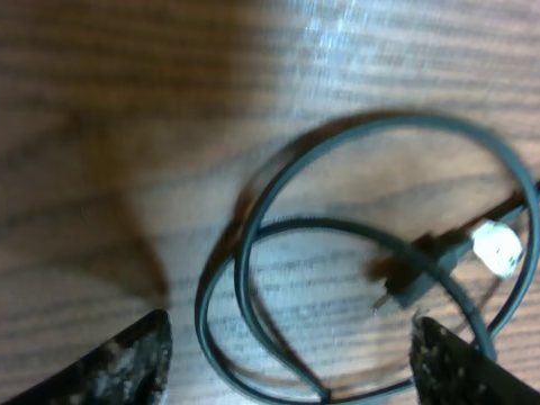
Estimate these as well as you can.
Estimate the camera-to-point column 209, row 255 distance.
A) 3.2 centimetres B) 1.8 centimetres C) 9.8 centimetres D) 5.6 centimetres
C)
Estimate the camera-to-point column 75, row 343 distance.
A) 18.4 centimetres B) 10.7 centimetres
B)
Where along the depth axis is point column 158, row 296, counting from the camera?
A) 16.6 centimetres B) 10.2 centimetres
B)
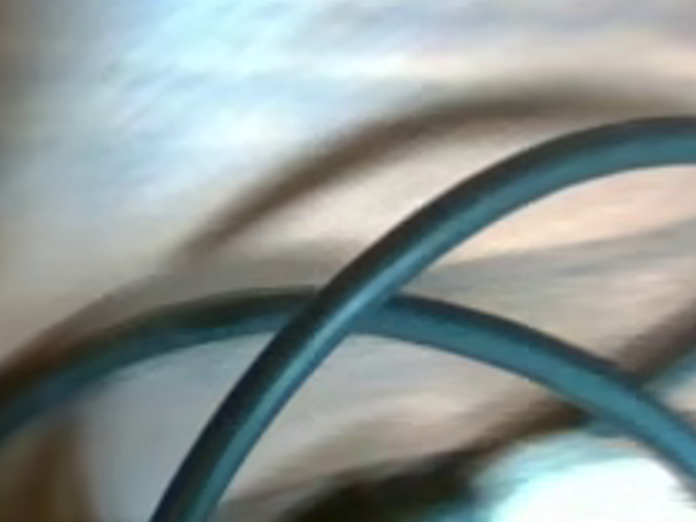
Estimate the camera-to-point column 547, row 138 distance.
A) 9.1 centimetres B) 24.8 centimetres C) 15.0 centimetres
A)
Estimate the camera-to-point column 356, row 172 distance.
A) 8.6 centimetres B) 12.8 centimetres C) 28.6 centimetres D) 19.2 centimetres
A)
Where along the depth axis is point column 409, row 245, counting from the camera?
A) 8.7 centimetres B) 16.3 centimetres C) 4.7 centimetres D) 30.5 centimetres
A)
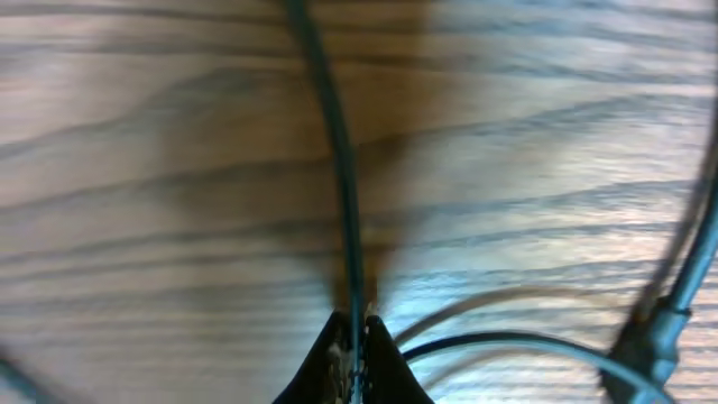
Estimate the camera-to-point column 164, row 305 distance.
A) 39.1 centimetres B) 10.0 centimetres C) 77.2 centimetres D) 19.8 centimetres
B)
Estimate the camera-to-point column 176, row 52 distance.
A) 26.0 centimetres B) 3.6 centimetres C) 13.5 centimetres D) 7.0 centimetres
D)
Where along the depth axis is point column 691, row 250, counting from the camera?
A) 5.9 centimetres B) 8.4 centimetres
B)
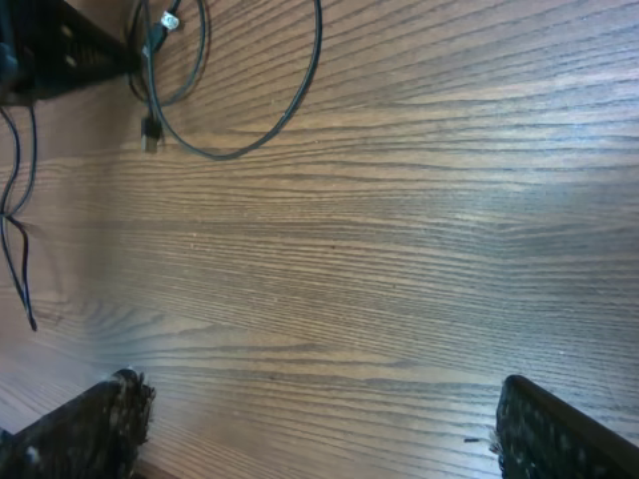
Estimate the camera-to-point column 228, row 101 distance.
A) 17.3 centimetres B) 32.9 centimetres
B)
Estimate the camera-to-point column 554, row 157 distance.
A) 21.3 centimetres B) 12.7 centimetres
A)
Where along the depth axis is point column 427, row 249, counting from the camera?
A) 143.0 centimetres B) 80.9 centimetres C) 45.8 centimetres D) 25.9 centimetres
D)
